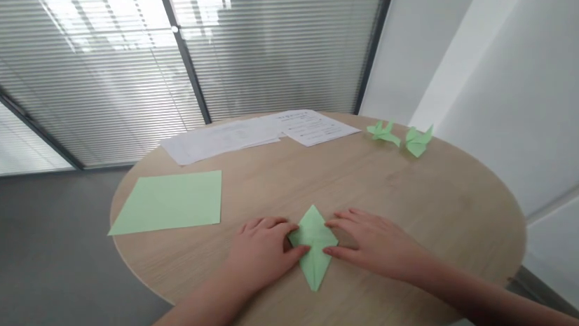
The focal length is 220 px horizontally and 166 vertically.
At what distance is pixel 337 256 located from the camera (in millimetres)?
318

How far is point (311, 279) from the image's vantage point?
0.296 meters

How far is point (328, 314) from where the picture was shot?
10.29 inches

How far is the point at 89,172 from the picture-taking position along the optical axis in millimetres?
1851

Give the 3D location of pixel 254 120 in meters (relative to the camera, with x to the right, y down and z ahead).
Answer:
(-0.127, -0.196, 0.807)

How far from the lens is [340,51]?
1.500m

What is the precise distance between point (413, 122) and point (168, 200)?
1.228m

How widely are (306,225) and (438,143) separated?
1.734 ft

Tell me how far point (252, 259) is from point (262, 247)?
22mm

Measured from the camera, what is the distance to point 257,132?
2.370 ft

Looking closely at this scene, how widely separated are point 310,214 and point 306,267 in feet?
0.396

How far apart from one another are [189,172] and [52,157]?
1.863 meters

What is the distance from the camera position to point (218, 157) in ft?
1.954

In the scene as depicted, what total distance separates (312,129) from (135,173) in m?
0.528

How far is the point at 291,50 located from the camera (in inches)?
60.40

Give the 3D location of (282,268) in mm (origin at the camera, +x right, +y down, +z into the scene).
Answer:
(-10, 190, 288)

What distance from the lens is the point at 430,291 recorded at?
25.7 centimetres

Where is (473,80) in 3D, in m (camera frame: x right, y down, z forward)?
(0.772, -0.455, 1.064)
